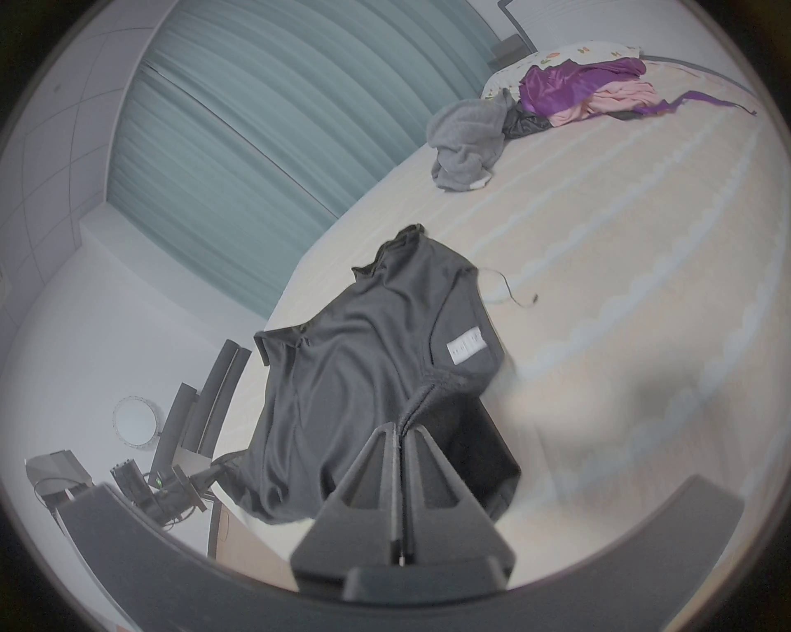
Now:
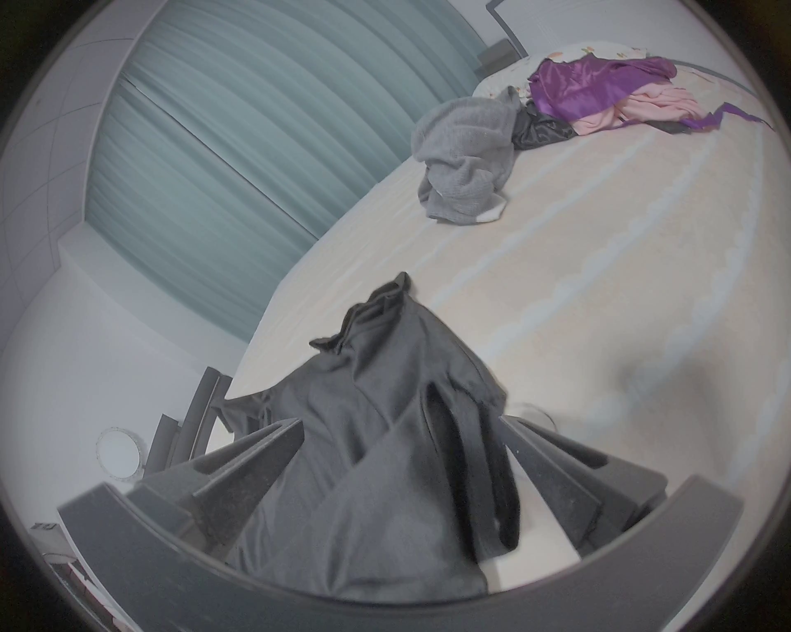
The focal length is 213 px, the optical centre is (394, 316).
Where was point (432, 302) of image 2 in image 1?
[437, 237]
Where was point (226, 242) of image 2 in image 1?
[249, 220]
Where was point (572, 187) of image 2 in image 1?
[536, 163]
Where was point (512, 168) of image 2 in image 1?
[501, 152]
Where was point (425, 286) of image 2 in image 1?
[433, 230]
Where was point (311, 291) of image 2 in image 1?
[339, 252]
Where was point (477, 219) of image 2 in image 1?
[470, 186]
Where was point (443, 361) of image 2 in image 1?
[443, 261]
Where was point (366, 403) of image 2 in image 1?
[393, 297]
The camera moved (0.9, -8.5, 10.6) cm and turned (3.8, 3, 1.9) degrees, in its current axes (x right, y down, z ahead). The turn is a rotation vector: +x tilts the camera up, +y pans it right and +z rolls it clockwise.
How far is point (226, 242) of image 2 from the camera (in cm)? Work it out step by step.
Match in image 1: (249, 220)
Lens distortion: too large to triangulate
Depth by eye ≈ 137.2 cm
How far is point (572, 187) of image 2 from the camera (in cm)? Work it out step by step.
Match in image 1: (536, 163)
Lens distortion: too large to triangulate
Depth by eye ≈ 15.4 cm
